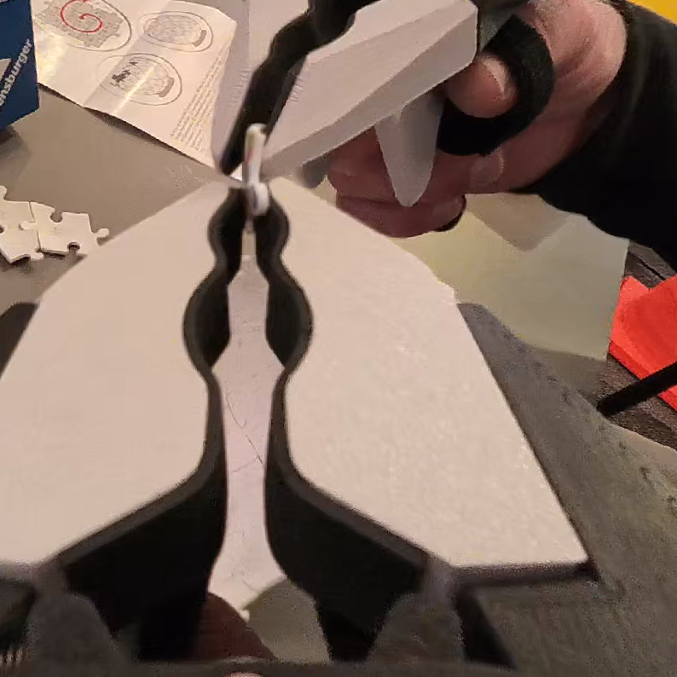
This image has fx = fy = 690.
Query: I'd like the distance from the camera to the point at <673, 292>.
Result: 1.629 m
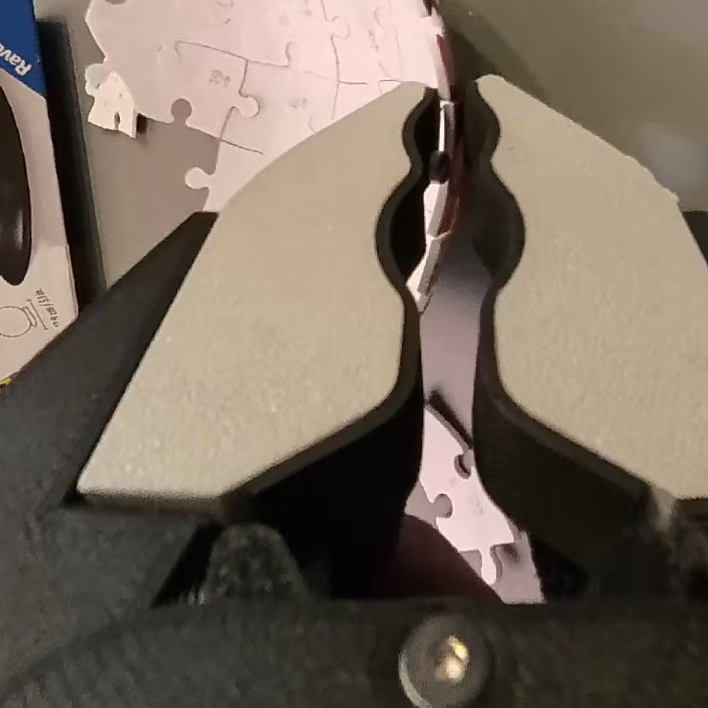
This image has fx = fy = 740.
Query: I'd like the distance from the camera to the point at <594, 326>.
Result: 0.078 m
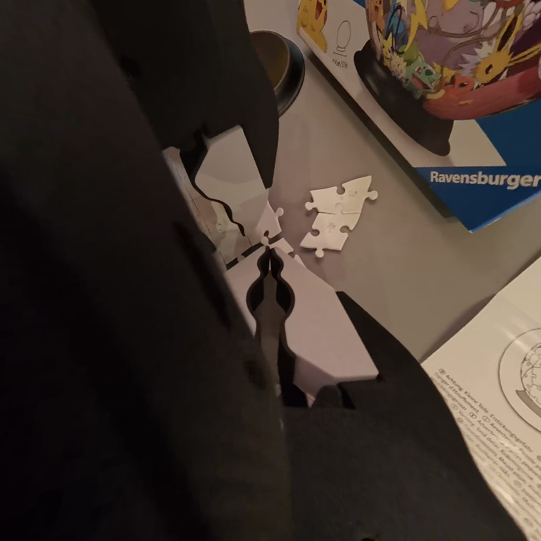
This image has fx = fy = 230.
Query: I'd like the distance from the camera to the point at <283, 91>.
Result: 0.175 m
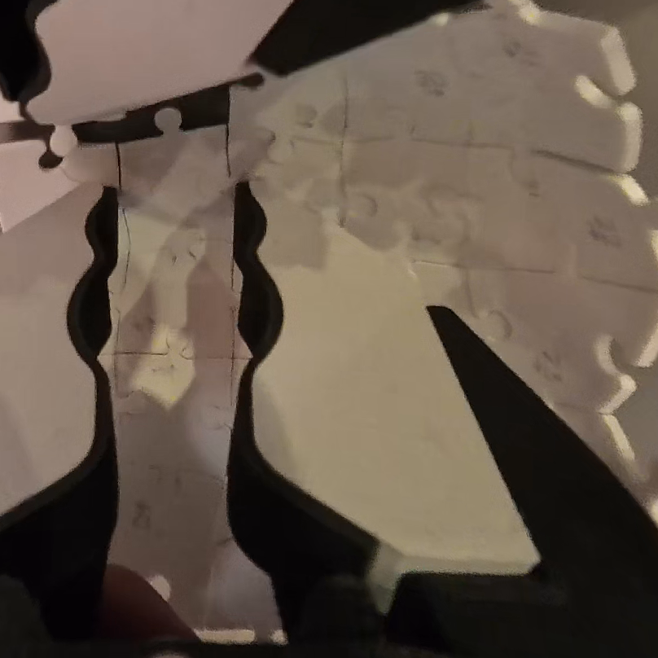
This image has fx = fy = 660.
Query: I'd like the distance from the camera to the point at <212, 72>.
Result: 0.064 m
